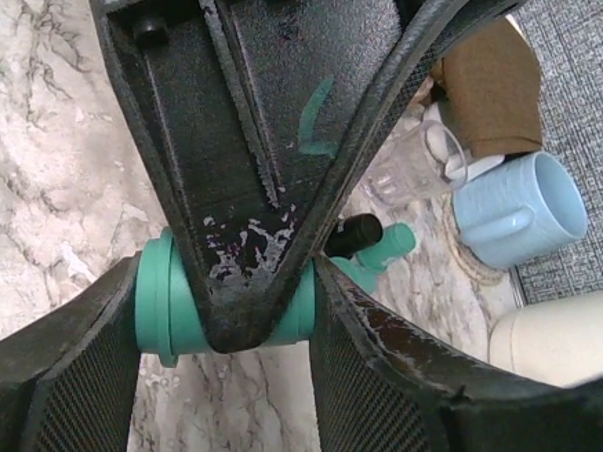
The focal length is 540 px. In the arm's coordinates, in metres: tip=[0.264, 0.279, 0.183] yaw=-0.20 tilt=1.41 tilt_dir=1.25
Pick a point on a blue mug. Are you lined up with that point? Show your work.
Blue mug: at (518, 212)
Going straight down, the gripper lands at: (214, 275)
Error right in the image ≈ 0.370 m
Error up in the image ≈ 0.168 m
Image right, in the arm's axes = (cos(yaw), sin(yaw)) = (cos(-0.20), sin(-0.20)) = (0.980, -0.199)
Image up, in the arm's axes = (-sin(yaw), cos(yaw)) = (0.199, 0.980)
Move = error right * image right + error up * image up = 0.370 * (0.980, -0.199) + 0.168 * (0.199, 0.980) = (0.396, 0.091) m
Target = tip + move = (0.264, 0.279) + (0.396, 0.091) = (0.660, 0.370) m
Length of the move = sqrt(0.396^2 + 0.091^2) = 0.406 m
Lined up (within 0.02 m)? 0.406 >= 0.02, so no
